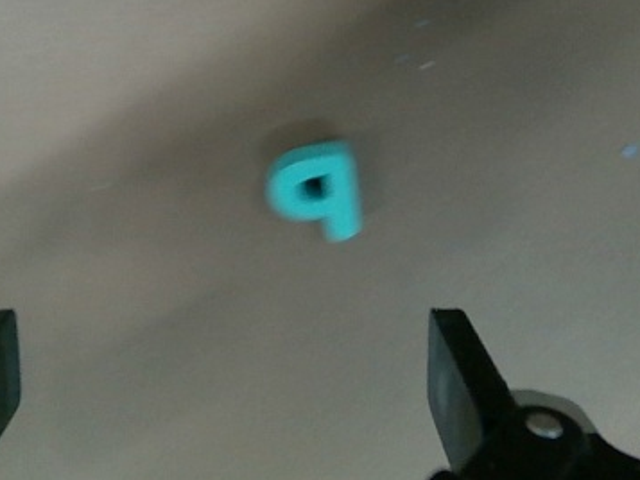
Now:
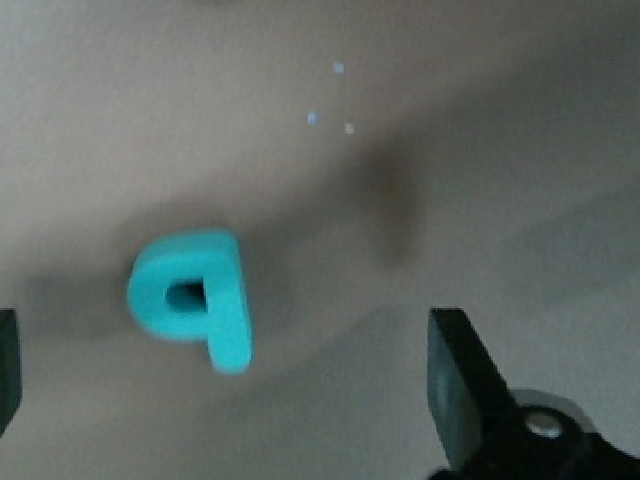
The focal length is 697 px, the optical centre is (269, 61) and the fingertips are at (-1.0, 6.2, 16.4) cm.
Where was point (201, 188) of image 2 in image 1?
[322, 108]
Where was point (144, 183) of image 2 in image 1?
[277, 104]
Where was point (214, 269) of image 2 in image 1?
[335, 172]
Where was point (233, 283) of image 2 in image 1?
[349, 180]
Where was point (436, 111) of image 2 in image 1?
[486, 53]
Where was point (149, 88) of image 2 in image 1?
[283, 42]
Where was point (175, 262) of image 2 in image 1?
[305, 167]
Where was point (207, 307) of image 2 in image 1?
[327, 196]
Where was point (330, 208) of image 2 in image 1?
[413, 121]
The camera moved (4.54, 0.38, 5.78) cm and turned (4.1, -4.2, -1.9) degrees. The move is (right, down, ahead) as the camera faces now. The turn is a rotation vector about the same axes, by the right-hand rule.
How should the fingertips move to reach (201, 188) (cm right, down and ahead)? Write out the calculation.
Match in image 1: (322, 108)
Lens distortion: small
With the camera's turn undone = (322, 108) rotated by (-4.1, 4.2, 1.9) degrees = (372, 162)
Disparity in x = 372 - 201 = 171 px
Pixels from centre = 372 - 269 = 103 px
Depth = (focal length * move right - pixels from centre * move ahead) / disparity = (697 * 4.54 - 103 * 5.78) / 171 = (3164.38 - 595.34) / 171 = 2569.04 / 171 = 15.0 cm
Right of the camera = (x - centre x) * depth / focal length = (201 - 269) * 15.0 / 697 = -1.5 cm
Down from the camera = (y - centre y) * depth / focal length = (188 - 61) * 15.0 / 697 = 2.7 cm
Offset = (right, down, depth) - fingertips = (-1.5, 2.7, 15.0) - (-1.0, 6.2, 16.4) = (-0.5, -3.5, -1.4) cm
Is that point where the fingertips would close? no
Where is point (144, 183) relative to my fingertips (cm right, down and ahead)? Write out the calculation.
Match in image 1: (277, 104)
Lens distortion: small
With the camera's turn undone = (277, 104) rotated by (-4.1, 4.2, 1.9) degrees = (326, 156)
Disparity in x = 326 - 144 = 182 px
Pixels from centre = 326 - 269 = 57 px
Depth = (focal length * move right - pixels from centre * move ahead) / disparity = (697 * 4.54 - 57 * 5.78) / 182 = (3164.38 - 329.46) / 182 = 2834.92 / 182 = 15.6 cm
Right of the camera = (x - centre x) * depth / focal length = (144 - 269) * 15.6 / 697 = -2.8 cm
Down from the camera = (y - centre y) * depth / focal length = (183 - 61) * 15.6 / 697 = 2.7 cm
Offset = (right, down, depth) - fingertips = (-2.8, 2.7, 15.6) - (-1.0, 6.2, 16.4) = (-1.8, -3.5, -0.8) cm
Is that point where the fingertips would close? no
